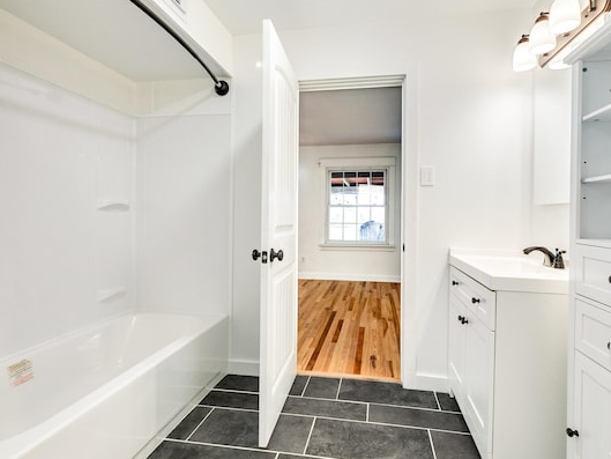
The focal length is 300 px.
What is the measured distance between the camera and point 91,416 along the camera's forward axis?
115 centimetres

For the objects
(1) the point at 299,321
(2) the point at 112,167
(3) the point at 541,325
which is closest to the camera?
(3) the point at 541,325

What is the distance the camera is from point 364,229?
5.22 meters

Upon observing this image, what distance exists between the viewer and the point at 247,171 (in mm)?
2136

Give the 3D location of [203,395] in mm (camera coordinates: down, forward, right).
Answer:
(1002, 1871, -606)

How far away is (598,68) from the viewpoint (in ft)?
3.06

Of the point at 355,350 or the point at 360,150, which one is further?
the point at 360,150

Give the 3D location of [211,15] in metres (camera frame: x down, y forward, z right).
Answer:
(-1.32, 1.87, -0.57)

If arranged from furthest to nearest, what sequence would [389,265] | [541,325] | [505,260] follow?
1. [389,265]
2. [505,260]
3. [541,325]

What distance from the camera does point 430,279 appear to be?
6.16ft

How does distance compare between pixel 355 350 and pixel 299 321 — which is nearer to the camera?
pixel 355 350

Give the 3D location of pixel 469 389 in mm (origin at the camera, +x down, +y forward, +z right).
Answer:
(769, 1427, 797)

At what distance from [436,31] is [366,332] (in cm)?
245

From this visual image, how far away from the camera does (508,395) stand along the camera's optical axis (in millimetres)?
1143

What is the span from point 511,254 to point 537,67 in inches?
43.2

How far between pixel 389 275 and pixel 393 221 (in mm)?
929

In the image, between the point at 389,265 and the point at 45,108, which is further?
the point at 389,265

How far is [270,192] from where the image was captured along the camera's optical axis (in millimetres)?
1430

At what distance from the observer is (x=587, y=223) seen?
96 cm

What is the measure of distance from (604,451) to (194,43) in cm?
243

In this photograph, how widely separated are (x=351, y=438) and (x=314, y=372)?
658mm

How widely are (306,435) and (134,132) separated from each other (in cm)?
227

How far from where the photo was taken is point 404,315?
6.27 ft
